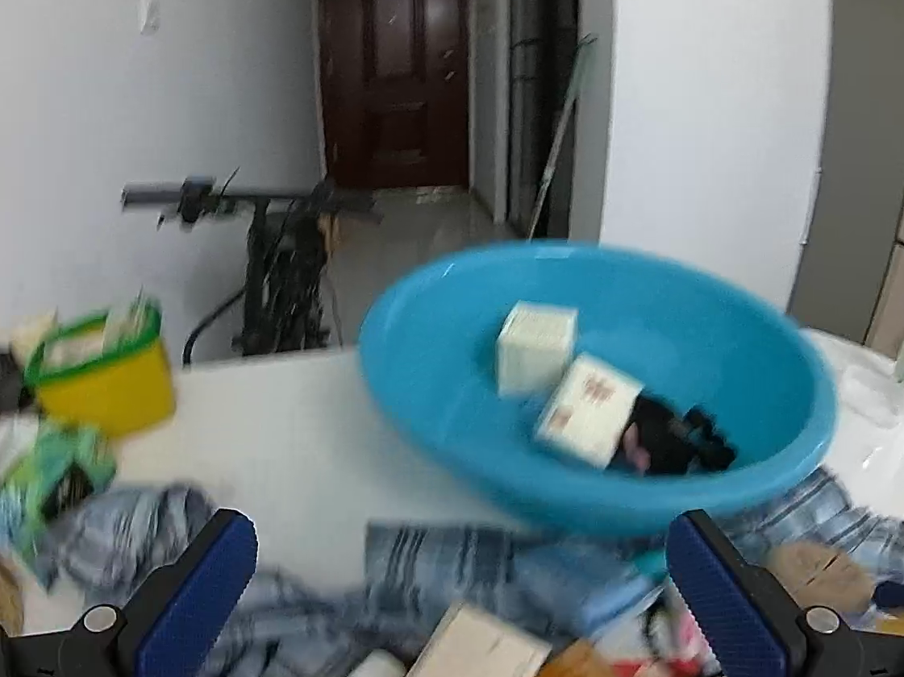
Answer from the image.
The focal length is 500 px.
Planning a pinch grasp: is the small box at column 536, row 339 narrower than the 100 millimetres finger gap? Answer: Yes
Could you work out the distance between the blue basin at column 702, row 343 and the small box at column 536, row 339? A rough figure will do. Answer: 168 millimetres
depth from camera for the blue basin
A rough figure will do. Answer: 428 millimetres
